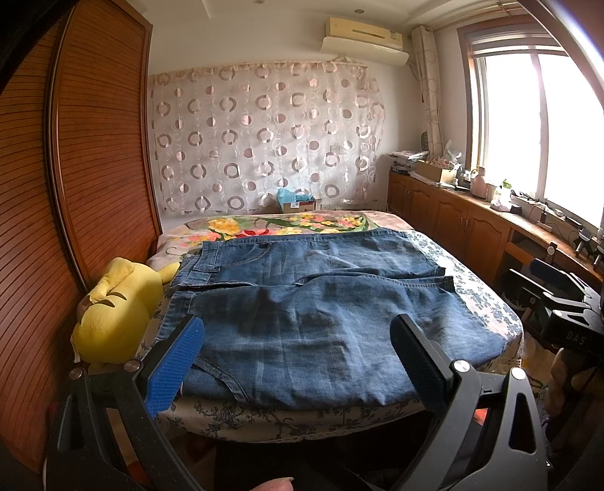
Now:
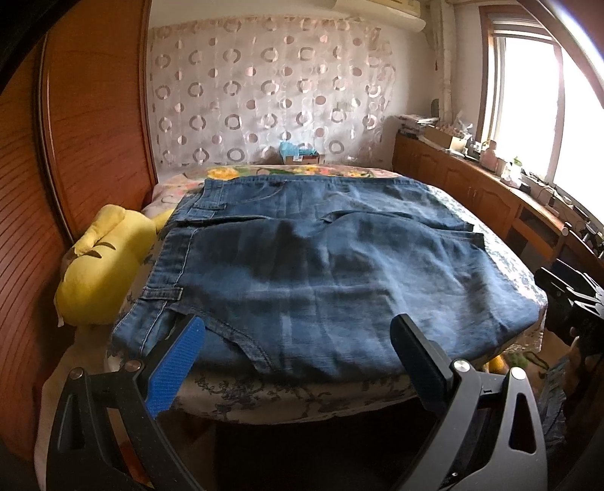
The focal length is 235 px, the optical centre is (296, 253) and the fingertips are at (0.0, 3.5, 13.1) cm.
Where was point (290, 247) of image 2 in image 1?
[266, 309]
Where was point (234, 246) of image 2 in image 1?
[223, 307]
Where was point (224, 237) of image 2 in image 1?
[216, 301]
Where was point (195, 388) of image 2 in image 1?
[194, 412]
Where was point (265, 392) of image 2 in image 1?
[244, 416]
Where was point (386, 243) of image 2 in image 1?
[349, 300]
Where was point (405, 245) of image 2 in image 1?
[367, 300]
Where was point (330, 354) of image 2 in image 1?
[289, 390]
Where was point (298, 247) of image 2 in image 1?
[272, 309]
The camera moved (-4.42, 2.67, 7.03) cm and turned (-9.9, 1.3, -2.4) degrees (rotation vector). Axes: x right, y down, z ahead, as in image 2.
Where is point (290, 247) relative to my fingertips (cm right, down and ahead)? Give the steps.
Match in image 1: (266, 309)
Lens distortion: small
Corrected for the turn = (266, 309) rotated by (9.9, -1.3, 2.4) degrees = (260, 266)
Shift in x = 260 − 290 = -30 px
Pixels from centre = 260 − 296 = -36 px
Depth = (focal length × move right − pixels from centre × move ahead) ÷ shift = (235 × (-4.42) − (-36) × 7.03) ÷ (-30) = (-1038.7 − (-253.08)) ÷ (-30) = -785.62 ÷ (-30) = 26.2 cm
Right of the camera = (x − centre x) × depth ÷ focal length = (290 − 296) × 26.2 ÷ 235 = -0.7 cm
Down from the camera = (y − centre y) × depth ÷ focal length = (247 − 253) × 26.2 ÷ 235 = -0.7 cm
Offset = (right, down, depth) − fingertips = (-0.7, -0.7, 26.2) − (0.0, 3.5, 13.1) = (-0.7, -4.2, 13.1) cm
If I closed now, would that point be between the fingertips? no
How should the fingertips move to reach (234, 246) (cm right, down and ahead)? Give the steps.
Match in image 1: (223, 307)
Lens distortion: too large to triangulate
Depth ≈ 26.1 cm
Right of the camera ≈ -7.1 cm
Down from the camera ≈ -0.8 cm
Offset = (right, down, depth) − fingertips = (-7.1, -0.8, 26.1) − (0.0, 3.5, 13.1) = (-7.1, -4.3, 13.0) cm
If I closed now, would that point be between the fingertips? no
